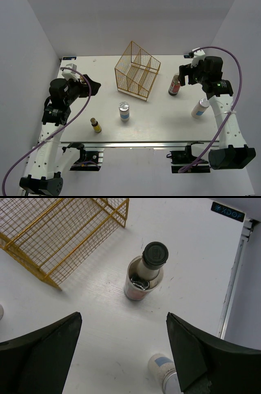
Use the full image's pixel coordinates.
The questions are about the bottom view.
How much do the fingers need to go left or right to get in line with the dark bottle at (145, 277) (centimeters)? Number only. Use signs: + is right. 2.8
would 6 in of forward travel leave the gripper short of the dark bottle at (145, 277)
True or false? false
